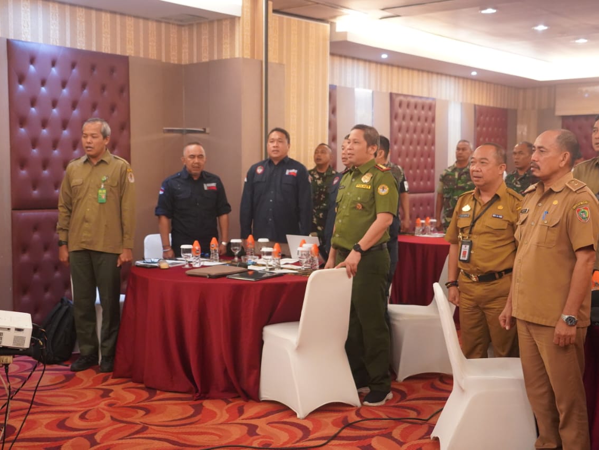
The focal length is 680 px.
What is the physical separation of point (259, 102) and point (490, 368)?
3.87 metres

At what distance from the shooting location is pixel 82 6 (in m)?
5.79

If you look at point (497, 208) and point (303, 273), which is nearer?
point (497, 208)

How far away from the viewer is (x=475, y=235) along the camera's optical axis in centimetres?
357

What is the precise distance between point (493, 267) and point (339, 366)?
1.06m

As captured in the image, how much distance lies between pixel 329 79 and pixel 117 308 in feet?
14.4

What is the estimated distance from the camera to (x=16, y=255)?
5.50 meters

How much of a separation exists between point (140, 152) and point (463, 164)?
3478 mm

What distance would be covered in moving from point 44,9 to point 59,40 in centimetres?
27

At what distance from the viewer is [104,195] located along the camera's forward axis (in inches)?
182

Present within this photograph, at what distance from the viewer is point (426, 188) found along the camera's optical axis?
9240mm

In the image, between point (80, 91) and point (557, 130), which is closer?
point (557, 130)

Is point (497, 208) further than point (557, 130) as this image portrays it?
Yes

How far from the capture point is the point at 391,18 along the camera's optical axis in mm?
7192

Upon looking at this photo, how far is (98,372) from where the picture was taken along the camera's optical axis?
15.2 feet

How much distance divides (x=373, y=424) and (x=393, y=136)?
5671mm

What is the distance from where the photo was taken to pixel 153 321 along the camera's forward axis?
4.10 m

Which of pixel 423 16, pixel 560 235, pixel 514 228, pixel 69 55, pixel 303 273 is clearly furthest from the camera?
pixel 423 16

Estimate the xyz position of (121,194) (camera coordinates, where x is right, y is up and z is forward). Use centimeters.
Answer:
(-123, 21, 469)

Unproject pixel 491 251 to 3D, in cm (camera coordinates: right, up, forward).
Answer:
(98, -14, 351)

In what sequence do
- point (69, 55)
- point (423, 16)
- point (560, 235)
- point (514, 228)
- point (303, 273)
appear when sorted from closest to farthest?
point (560, 235), point (514, 228), point (303, 273), point (69, 55), point (423, 16)

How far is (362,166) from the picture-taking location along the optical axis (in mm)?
3977

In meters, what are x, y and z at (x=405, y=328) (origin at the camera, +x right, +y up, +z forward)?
(0.68, -0.66, 4.40)
